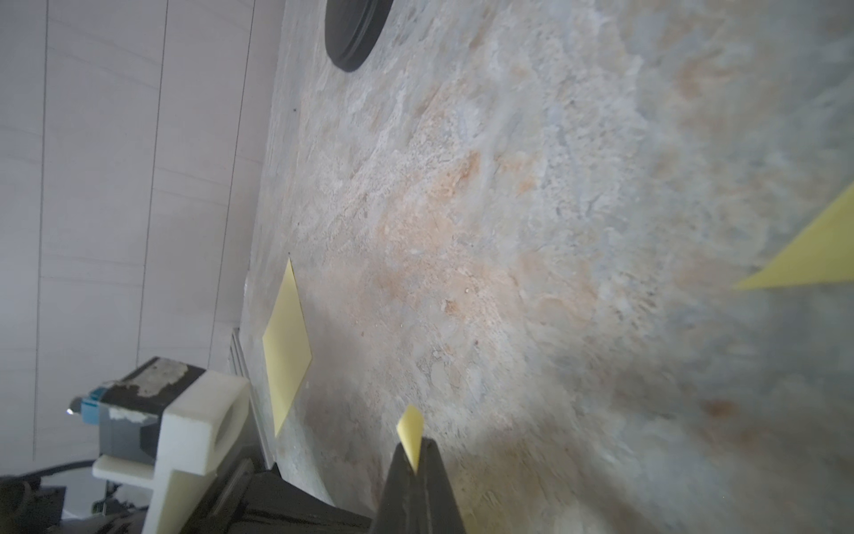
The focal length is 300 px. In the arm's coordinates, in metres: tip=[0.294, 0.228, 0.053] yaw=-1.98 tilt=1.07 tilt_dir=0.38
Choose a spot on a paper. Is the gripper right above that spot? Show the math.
Paper: at (412, 428)
Spot straight below the gripper: (499, 432)
Offset right in the image ~ 0.001 m
Offset up in the image ~ 0.008 m
Image right, in the arm's axes = (cos(yaw), sin(yaw)) = (cos(-1.98), sin(-1.98)) = (-0.398, -0.917)
Image up, in the arm's axes = (-sin(yaw), cos(yaw)) = (0.917, -0.398)
Move = offset right * image right + offset up * image up = 0.001 * (-0.398, -0.917) + 0.008 * (0.917, -0.398) = (0.007, -0.004) m
New position = tip + move = (0.294, 0.228) + (0.007, -0.004) = (0.301, 0.224) m
Distance to move = sqrt(0.007**2 + (-0.004)**2) = 0.008 m
Lined up (within 0.02 m)? 0.008 < 0.02, so yes
